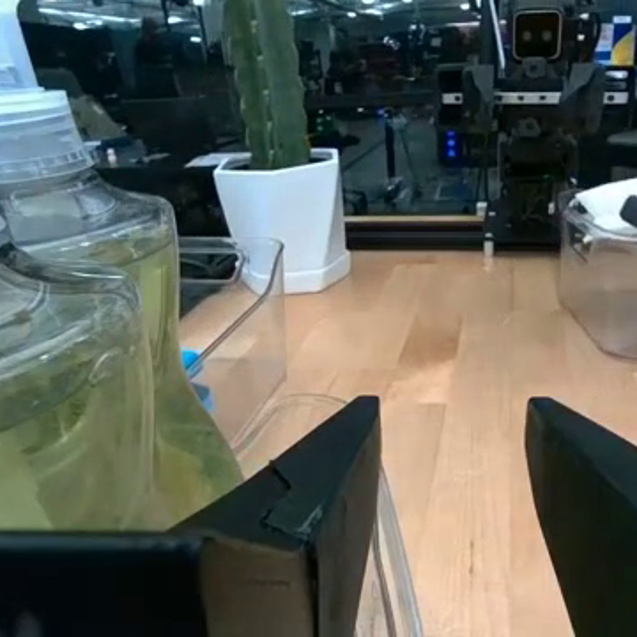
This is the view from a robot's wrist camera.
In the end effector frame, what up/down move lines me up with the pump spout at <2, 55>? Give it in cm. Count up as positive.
7.0
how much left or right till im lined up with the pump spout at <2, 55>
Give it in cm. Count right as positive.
-11.1
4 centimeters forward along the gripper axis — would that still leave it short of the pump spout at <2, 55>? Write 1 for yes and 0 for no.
1
